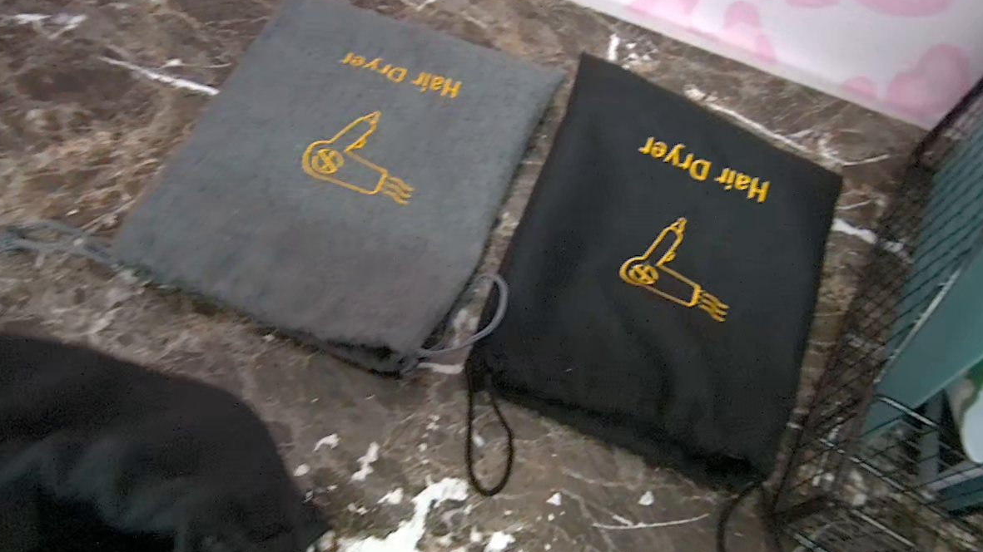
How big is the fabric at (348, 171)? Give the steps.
Real size ~ 19.8 cm
Endpoints: (209, 109), (488, 234)
Apparent size = sqrt((488 - 209)**2 + (234 - 109)**2) = 306 px
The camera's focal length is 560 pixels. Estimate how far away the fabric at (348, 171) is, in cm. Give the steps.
Depth = focal length * real size / apparent size = 560 * 19.8 / 306 = 36.2 cm
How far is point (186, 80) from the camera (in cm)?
38.7
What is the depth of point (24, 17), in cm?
38.9
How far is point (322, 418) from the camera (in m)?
0.314
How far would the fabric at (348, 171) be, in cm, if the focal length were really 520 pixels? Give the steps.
Depth = focal length * real size / apparent size = 520 * 19.8 / 306 = 33.6 cm
